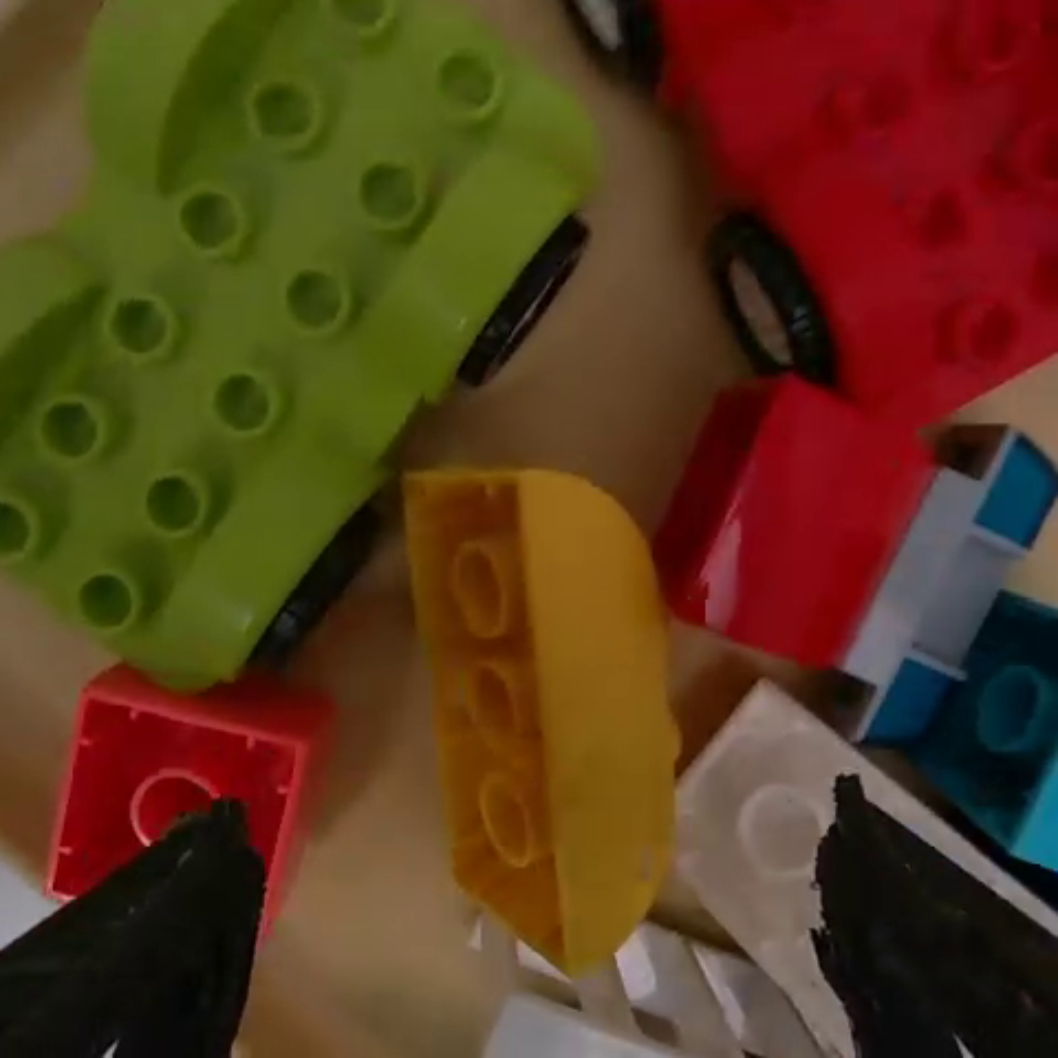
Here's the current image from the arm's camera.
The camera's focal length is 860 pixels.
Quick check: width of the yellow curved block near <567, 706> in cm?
3.2 centimeters
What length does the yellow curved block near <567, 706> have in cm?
6.2 centimeters
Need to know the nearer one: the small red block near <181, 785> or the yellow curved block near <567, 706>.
The yellow curved block
